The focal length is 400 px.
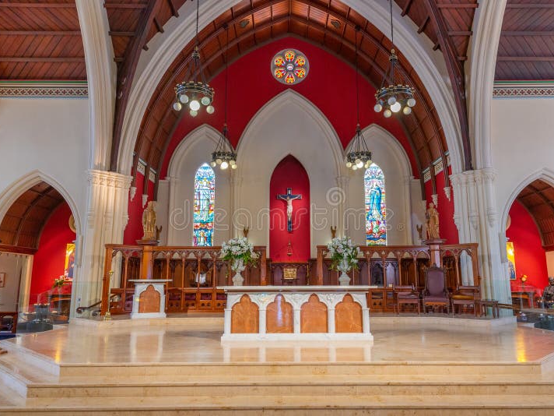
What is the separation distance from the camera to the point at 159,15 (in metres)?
11.1

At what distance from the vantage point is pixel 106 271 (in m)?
9.69

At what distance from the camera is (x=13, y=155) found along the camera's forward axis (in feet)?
39.1

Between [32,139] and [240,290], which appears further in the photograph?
[32,139]

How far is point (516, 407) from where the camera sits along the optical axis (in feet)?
13.1

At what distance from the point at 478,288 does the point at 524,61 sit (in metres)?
6.96

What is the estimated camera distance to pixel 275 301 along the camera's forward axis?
269 inches

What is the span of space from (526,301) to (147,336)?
346 inches

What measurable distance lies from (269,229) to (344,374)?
10.7 metres

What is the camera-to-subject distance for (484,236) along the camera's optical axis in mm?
10406

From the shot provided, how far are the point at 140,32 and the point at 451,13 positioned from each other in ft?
26.2

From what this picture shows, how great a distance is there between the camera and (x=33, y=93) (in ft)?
40.2

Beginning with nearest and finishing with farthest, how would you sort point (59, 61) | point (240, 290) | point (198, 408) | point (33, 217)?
point (198, 408), point (240, 290), point (59, 61), point (33, 217)

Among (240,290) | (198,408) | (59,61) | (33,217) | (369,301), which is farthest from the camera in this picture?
(33,217)

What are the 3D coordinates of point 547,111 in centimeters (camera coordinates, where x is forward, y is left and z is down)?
(1165, -791, -283)

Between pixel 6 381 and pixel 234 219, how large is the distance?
1027cm

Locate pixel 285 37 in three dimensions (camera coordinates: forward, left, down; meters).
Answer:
(15.73, -0.32, -6.61)

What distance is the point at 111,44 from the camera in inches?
435

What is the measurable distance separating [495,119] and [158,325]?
10.6 m

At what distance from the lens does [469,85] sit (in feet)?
35.4

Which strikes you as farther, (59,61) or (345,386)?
(59,61)

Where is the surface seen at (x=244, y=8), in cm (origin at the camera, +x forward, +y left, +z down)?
(1323, 105, -648)

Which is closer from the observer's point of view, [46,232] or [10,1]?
[10,1]
